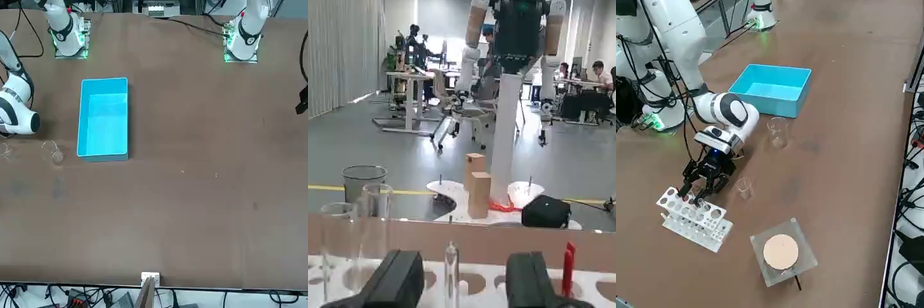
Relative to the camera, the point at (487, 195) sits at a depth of 1.88 m.
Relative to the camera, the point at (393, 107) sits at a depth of 6.24 m.
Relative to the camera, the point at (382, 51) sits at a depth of 7.89 m.
